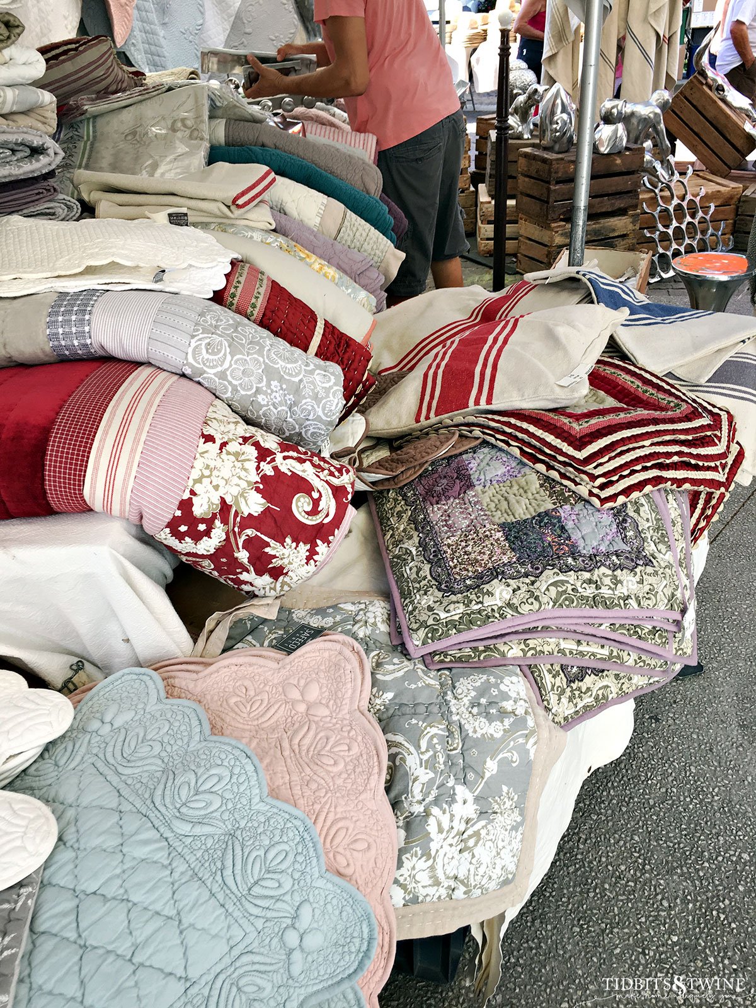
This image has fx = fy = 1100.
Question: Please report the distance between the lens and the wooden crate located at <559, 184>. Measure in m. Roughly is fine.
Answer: 4.01 m, roughly.

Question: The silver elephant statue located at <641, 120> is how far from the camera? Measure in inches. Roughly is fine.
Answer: Estimated at 162 in.

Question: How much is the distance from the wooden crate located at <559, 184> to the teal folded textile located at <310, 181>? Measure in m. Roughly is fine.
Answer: Just about 1.72 m.

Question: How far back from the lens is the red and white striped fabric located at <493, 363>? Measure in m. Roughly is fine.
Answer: About 2.21 m.

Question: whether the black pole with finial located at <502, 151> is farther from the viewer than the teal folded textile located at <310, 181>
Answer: yes

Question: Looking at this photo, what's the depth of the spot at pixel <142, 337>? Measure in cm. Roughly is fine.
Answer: 190 cm, roughly.

